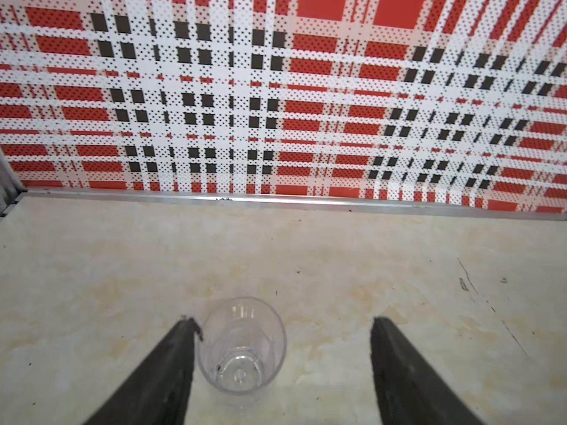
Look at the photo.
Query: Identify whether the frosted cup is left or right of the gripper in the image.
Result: left
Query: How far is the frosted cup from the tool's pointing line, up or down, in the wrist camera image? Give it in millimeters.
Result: down by 243 millimetres
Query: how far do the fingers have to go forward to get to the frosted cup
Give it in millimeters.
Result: 153 millimetres
